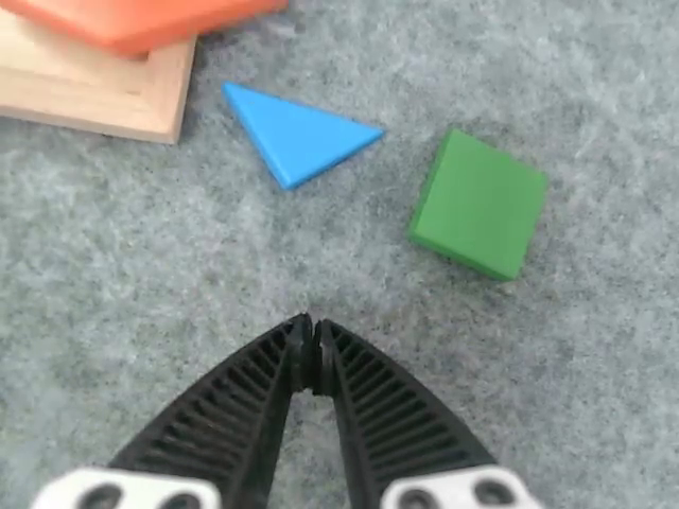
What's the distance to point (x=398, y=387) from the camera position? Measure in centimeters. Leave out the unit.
10.2

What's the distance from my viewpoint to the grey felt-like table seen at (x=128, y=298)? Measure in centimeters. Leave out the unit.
13.0

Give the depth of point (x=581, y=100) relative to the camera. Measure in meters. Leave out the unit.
0.166

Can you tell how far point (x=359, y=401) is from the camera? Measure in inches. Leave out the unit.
3.8

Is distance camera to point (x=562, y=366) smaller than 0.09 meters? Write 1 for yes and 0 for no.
0

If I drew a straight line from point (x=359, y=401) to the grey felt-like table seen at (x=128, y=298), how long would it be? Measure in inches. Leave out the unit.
2.8

